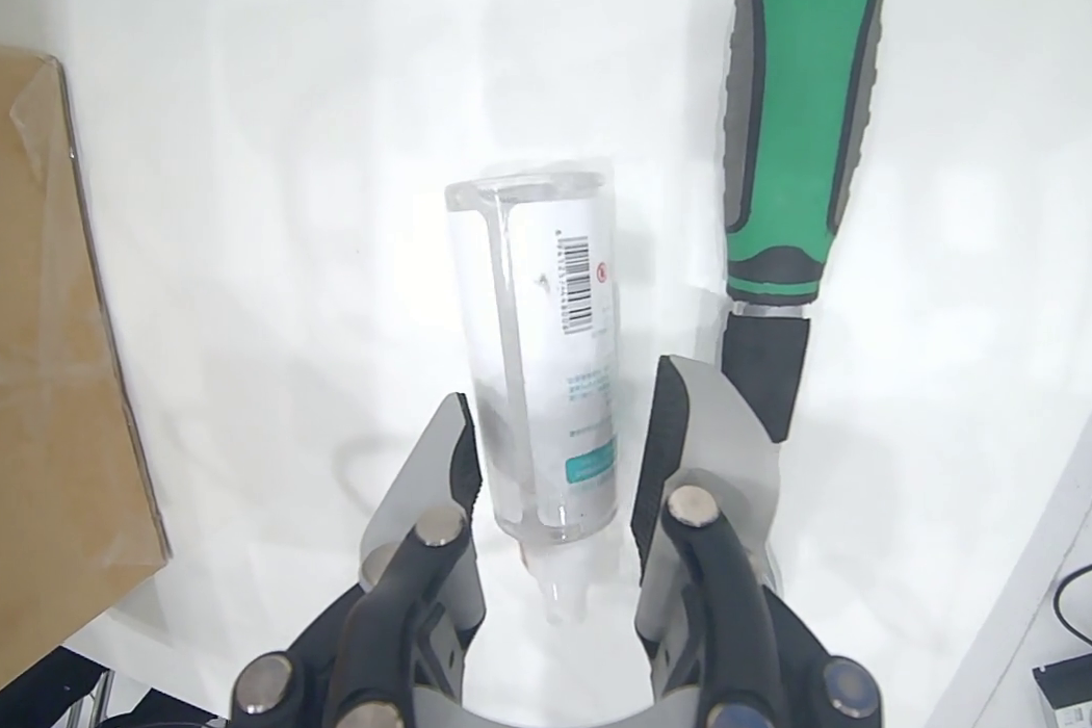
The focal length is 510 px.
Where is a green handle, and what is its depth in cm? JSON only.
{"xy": [808, 19], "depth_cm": 9.1}
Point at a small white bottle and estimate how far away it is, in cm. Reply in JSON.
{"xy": [531, 239], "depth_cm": 8.4}
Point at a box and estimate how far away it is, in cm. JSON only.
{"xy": [46, 525], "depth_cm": 19.7}
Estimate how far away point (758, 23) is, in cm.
9.5
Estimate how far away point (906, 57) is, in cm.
11.0
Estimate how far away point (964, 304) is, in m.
0.126
